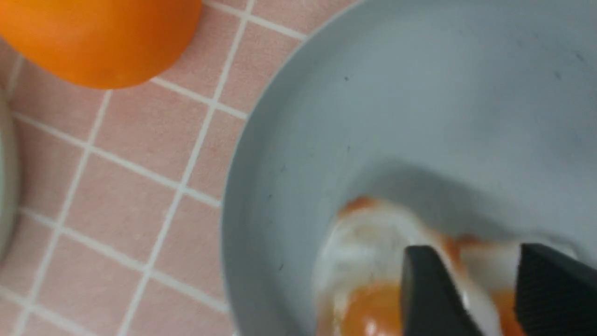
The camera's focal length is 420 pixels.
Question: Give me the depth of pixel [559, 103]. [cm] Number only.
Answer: 17.0

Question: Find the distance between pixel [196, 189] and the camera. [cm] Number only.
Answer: 19.2

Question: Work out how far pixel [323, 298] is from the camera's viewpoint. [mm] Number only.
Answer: 182

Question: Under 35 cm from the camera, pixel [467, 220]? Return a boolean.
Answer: True

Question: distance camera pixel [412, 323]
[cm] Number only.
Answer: 8.4

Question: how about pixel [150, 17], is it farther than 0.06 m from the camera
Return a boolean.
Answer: True

